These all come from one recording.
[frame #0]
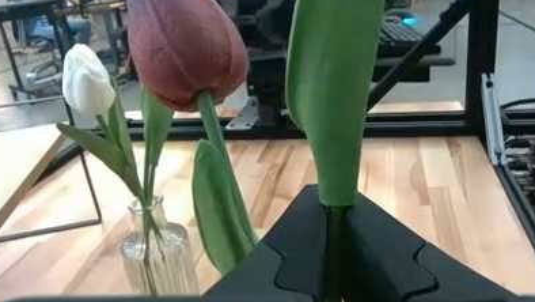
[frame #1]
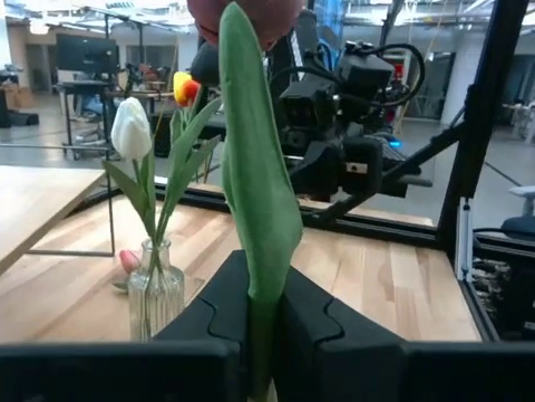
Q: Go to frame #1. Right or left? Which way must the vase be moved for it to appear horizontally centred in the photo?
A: right
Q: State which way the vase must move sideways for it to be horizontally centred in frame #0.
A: right
